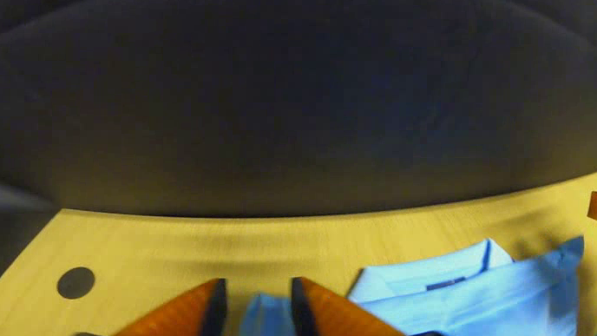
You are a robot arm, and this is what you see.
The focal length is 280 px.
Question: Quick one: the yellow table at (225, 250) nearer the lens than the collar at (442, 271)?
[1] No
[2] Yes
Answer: 1

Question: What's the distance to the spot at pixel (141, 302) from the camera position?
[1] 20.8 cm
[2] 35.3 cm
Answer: 1

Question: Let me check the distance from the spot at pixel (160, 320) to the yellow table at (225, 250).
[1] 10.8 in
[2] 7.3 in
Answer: 2

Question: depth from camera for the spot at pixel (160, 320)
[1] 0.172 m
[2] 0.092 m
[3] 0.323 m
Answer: 2

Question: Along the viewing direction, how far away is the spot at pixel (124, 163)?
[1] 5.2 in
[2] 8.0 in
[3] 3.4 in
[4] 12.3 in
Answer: 2

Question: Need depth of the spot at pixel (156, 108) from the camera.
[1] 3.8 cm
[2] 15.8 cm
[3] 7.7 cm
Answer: 2

